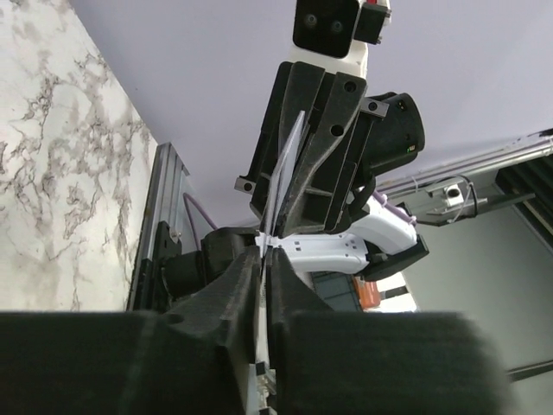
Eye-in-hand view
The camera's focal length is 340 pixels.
### How far is the spot at (276, 87) located from the spot at (79, 133) in cm? Number only.
30.2

### Work out how far the spot at (151, 118) is from the spot at (539, 275). Answer in cm. Number only.
335.8

### How far from the spot at (447, 294) is the spot at (74, 284) in cm? Number only.
308.4

### Guess how far the spot at (276, 87) is from the lens. Answer in cm. Number only.
23.3

### Depth reading at the spot at (447, 294) in cm? Number only.
287.0

### Which of these is closer to the viewer: the spot at (151, 118) or the spot at (536, 176)?
spot at (151, 118)

### How much distance separates the camera from the spot at (539, 275) in cm? Number only.
283.0

### Which object lies further away from the lens, the spot at (79, 133) or the spot at (74, 284)?
spot at (79, 133)

